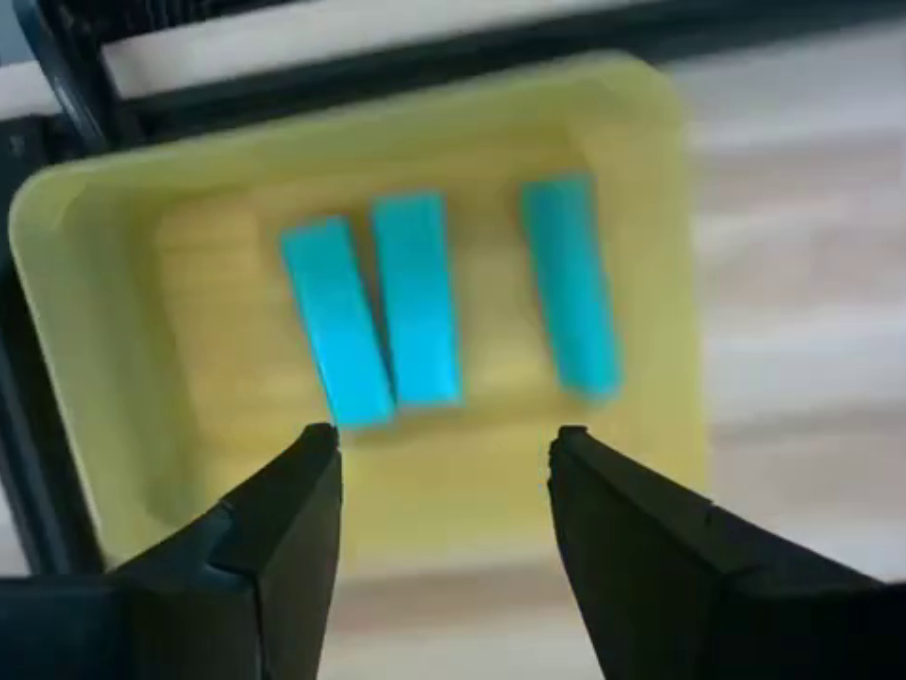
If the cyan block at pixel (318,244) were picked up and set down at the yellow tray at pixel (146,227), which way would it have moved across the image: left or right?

left

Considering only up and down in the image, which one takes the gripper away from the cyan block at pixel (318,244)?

down

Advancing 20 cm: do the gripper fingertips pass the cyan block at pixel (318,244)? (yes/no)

yes

